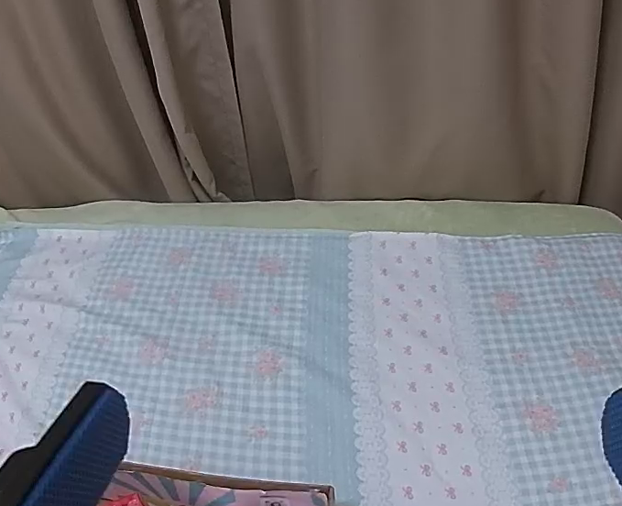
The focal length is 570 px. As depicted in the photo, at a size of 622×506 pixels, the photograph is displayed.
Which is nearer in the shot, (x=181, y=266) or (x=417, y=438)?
(x=417, y=438)

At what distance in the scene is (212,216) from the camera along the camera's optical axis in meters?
0.98

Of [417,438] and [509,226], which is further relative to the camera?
[509,226]

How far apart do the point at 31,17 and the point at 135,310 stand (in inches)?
22.07

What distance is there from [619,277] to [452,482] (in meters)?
0.45

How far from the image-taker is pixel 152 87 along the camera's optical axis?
3.076ft

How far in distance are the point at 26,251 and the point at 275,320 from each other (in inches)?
20.23

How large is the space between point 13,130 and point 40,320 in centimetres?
44.3

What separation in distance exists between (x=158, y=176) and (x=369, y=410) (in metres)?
0.63

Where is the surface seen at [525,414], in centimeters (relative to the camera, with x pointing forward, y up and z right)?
(62.7, -19.9, 25.5)

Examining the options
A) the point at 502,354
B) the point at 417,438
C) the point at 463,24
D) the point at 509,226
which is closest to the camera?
the point at 417,438

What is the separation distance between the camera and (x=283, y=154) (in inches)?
41.65

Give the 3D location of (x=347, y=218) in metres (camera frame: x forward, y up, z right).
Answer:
(0.944, 0.058, 0.061)

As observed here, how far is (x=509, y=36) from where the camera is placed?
0.82 m

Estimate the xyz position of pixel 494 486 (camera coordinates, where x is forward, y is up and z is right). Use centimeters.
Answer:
(56.3, -26.2, 19.7)

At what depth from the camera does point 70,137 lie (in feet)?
3.31

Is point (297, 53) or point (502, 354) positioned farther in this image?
point (297, 53)

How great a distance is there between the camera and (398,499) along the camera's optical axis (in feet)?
1.86

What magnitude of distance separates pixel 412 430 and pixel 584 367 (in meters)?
0.25

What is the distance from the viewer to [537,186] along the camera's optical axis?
3.252 ft

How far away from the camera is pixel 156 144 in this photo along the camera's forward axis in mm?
996

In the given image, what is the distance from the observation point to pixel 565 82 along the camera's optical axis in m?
0.85

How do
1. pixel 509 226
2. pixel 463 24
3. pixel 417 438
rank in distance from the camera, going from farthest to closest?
1. pixel 509 226
2. pixel 463 24
3. pixel 417 438
